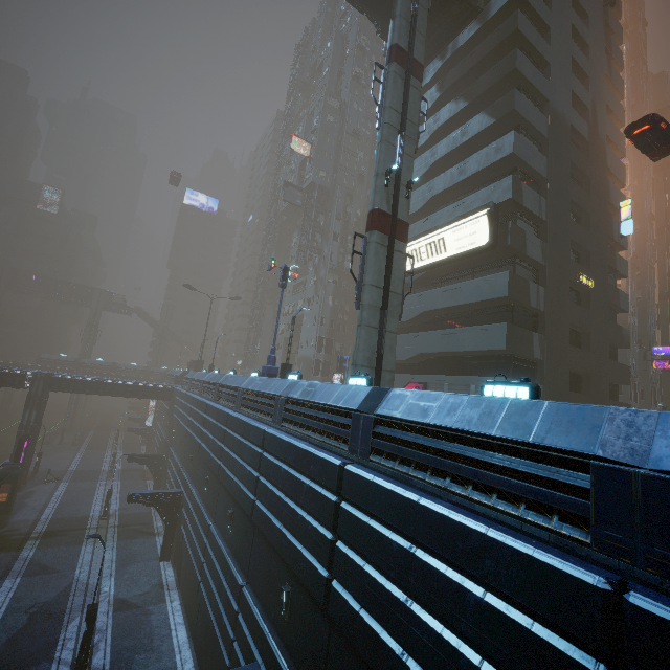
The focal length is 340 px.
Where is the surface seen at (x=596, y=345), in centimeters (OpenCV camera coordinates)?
(1865, 78, 2392)

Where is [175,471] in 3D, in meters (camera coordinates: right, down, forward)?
(-14.44, 12.36, 30.30)

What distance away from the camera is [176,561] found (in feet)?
78.7

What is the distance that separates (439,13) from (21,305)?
96.9 meters

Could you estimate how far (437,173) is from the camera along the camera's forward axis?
88.2 feet

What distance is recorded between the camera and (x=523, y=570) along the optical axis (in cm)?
486

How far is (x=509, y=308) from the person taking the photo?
65.1ft

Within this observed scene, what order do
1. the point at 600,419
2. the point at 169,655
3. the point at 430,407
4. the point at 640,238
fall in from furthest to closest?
the point at 640,238 → the point at 169,655 → the point at 430,407 → the point at 600,419

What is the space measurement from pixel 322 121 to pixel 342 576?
54.3 metres

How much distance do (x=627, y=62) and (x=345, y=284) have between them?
46.0m

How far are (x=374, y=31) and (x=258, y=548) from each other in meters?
72.3

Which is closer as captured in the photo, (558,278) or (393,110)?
(393,110)

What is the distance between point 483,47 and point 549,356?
72.8ft

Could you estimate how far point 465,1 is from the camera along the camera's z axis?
22.6 metres

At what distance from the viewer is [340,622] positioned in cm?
793

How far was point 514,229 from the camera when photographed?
19.5 meters

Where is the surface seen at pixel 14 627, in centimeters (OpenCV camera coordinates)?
(-1640, 1496, 1712)

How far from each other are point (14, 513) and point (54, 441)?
107ft

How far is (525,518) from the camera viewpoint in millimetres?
5625

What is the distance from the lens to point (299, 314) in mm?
48656

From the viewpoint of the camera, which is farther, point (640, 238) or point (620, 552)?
point (640, 238)

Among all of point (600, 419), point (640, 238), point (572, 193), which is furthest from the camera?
point (640, 238)

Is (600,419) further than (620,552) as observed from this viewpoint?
Yes
